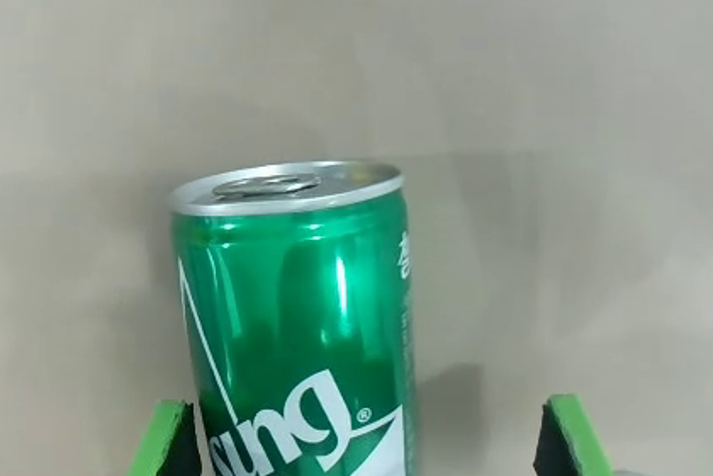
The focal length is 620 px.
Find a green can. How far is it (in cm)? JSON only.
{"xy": [299, 381], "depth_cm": 11.7}
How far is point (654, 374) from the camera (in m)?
0.166
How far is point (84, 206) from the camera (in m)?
0.162
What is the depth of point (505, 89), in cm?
14.9
